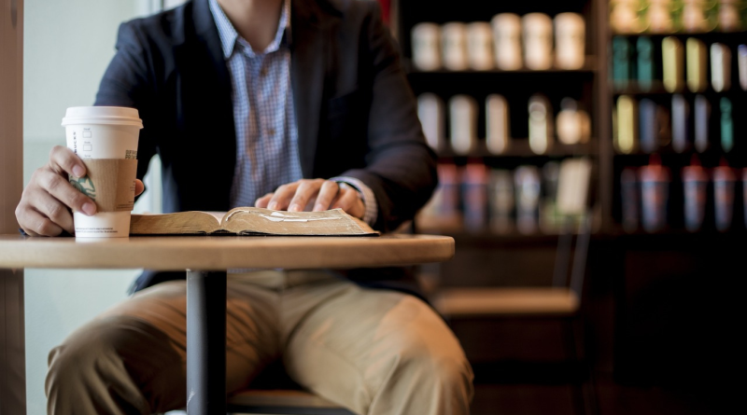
I need the width of the cardboard cup sleeve at <108, 183>.
(A) 39 mm (B) 76 mm (C) 20 mm (D) 147 mm
B
What gripper opening do I need for the white coffee cup at <103, 145>?
(A) 17 mm (B) 37 mm (C) 80 mm
C
Going by actual dimensions, which is the bigger object here, the white plastic cup lid or the white coffee cup at <103, 145>?
(A) the white plastic cup lid (B) the white coffee cup
B
Give me the range from the camera to the open book.
(A) 2363 mm (B) 1187 mm (C) 4704 mm (D) 596 mm
B
Figure out the length of the open book.
(A) 181 mm (B) 303 mm (C) 507 mm
B
